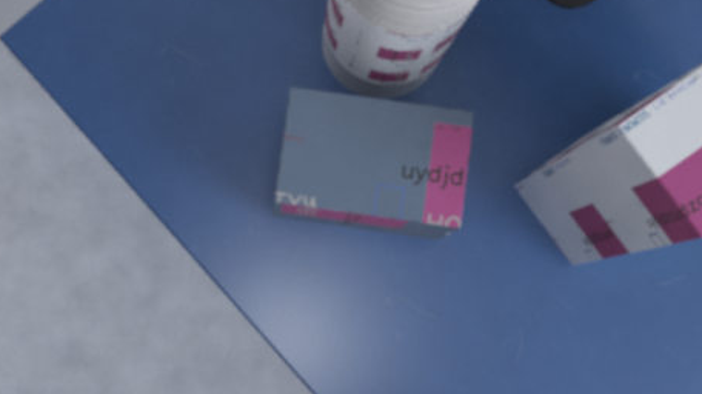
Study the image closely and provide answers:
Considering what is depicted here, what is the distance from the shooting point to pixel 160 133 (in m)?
0.71

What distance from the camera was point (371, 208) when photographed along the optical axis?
0.63 meters

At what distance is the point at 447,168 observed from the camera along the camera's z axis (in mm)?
635

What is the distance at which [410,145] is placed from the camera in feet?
2.08

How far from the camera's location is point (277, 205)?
638 millimetres
